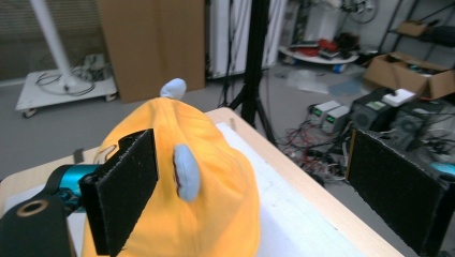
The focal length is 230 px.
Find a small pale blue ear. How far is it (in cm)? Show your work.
Location: (187, 174)
Opposite edges: (187, 146), (187, 200)
Span in pixels = 200 − 146 = 54 px
Real span ≈ 4.0 cm
Distance from the camera = focal length × real span ÷ span in pixels = 230 × 4.0 ÷ 54 = 17.0 cm
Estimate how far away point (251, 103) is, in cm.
154.7
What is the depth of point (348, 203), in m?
1.253
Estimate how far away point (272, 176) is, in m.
0.525
